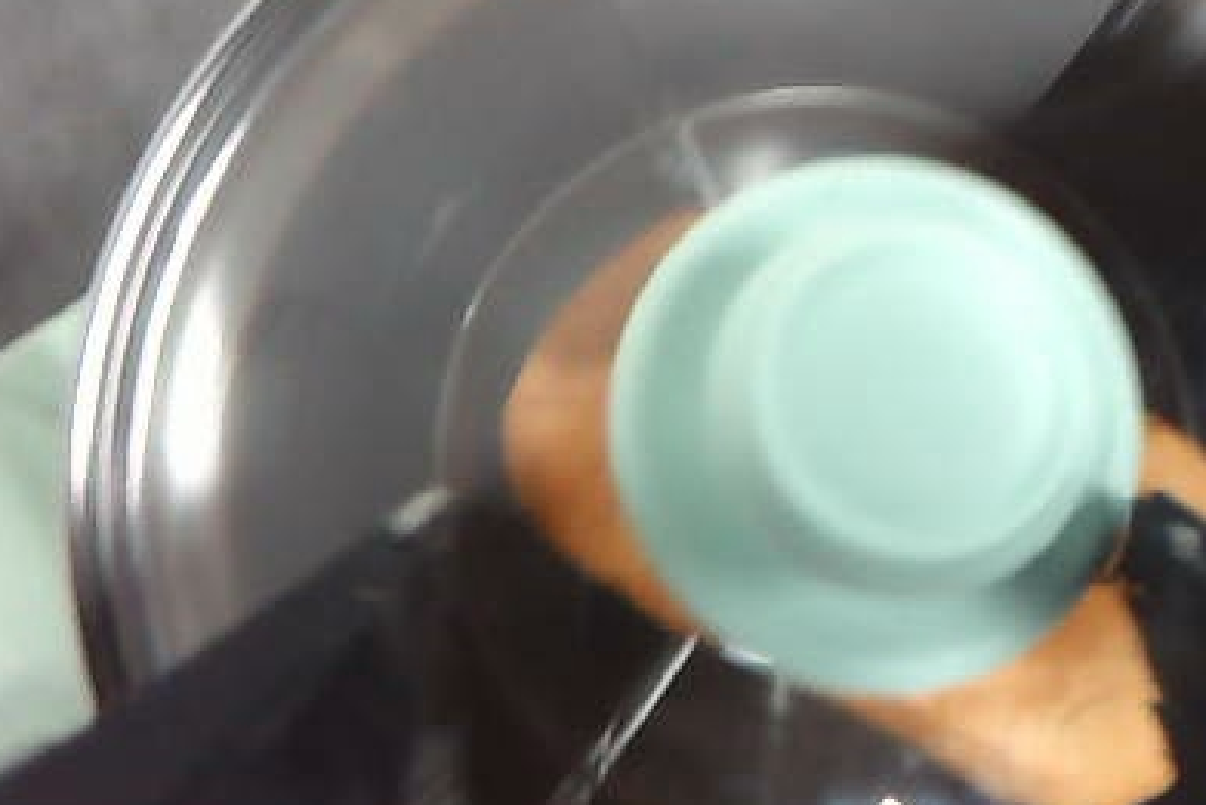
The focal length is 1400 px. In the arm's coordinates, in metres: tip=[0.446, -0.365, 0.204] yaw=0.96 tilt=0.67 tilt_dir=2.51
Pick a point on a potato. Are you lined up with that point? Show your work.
Potato: at (1062, 683)
Going straight down, the gripper lands at: (802, 544)
Error right in the picture ~ 0.029 m
Error up in the picture ~ -0.012 m
Picture right, in the arm's axes = (cos(yaw), sin(yaw)) = (cos(0.96), sin(0.96)) = (0.574, 0.819)
Picture up, in the arm's axes = (-sin(yaw), cos(yaw)) = (-0.819, 0.574)
Move = error right * picture right + error up * picture up = 0.029 * (0.574, 0.819) + (-0.012) * (-0.819, 0.574) = (0.026, 0.017) m
Goal = tip + move = (0.446, -0.365) + (0.026, 0.017) = (0.472, -0.348) m
Length of the move = sqrt(0.026**2 + 0.017**2) = 0.031 m
Lined up (within 0.02 m)? 0.031 >= 0.02, so no
